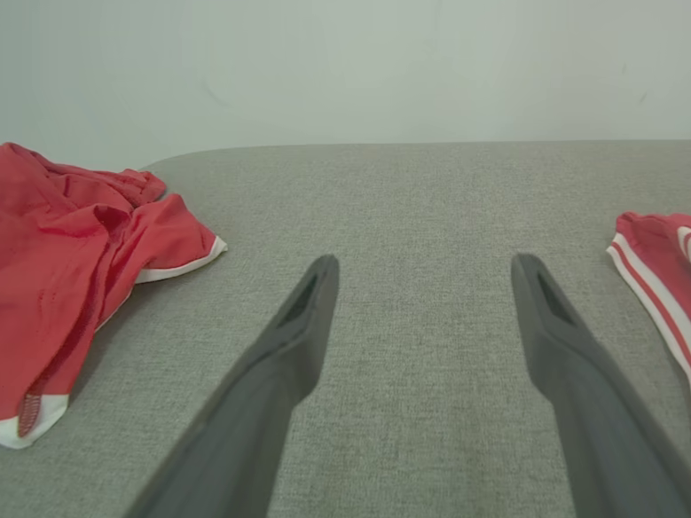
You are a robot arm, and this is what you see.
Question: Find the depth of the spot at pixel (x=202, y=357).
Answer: Roughly 9.1 inches.

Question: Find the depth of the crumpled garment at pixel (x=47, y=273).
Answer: Roughly 9.7 inches.

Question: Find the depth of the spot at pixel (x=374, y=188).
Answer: Roughly 13.5 inches.

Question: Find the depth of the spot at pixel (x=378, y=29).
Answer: Roughly 20.8 inches.

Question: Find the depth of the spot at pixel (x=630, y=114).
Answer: Roughly 20.2 inches.

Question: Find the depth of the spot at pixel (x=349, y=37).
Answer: Roughly 21.3 inches.

